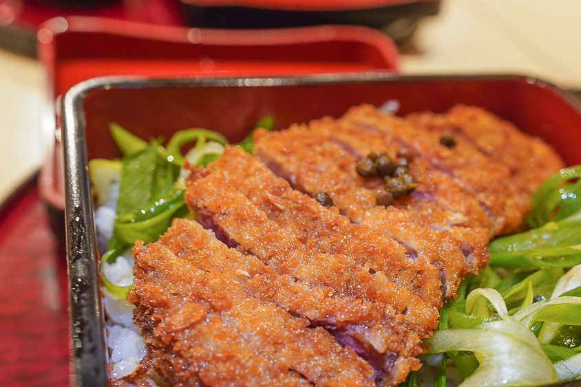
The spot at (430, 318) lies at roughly 17.8 cm from the camera.
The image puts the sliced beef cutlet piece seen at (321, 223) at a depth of 19.4 cm.
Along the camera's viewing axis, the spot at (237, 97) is 24.6 cm out.
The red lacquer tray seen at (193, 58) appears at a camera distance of 34.7 cm.
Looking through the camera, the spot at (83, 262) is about 16.5 cm away.
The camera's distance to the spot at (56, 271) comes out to 24.8 cm.
